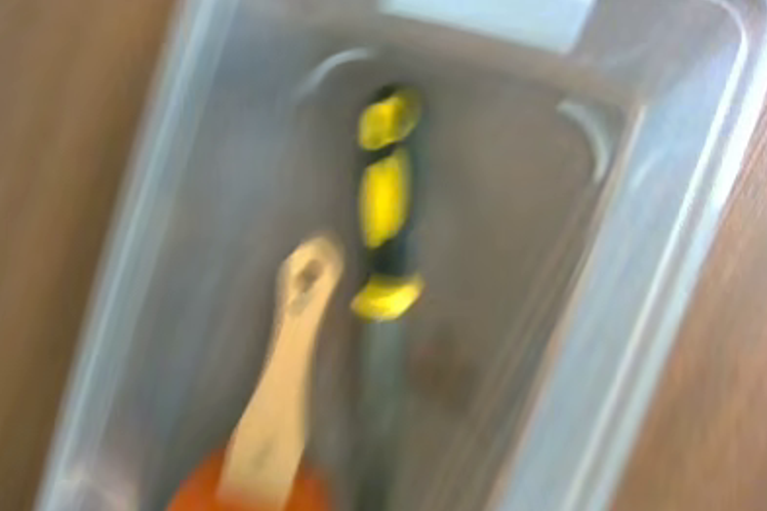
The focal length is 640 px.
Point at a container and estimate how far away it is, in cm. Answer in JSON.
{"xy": [588, 125], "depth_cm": 29.5}
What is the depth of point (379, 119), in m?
0.306
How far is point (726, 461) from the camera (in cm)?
28.8
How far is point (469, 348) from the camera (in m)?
0.312
